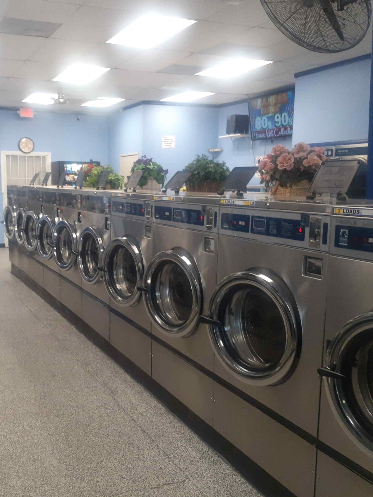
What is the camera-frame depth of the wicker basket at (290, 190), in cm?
246.3
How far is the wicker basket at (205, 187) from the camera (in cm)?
308.0
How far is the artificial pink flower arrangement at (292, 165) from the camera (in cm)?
243.6
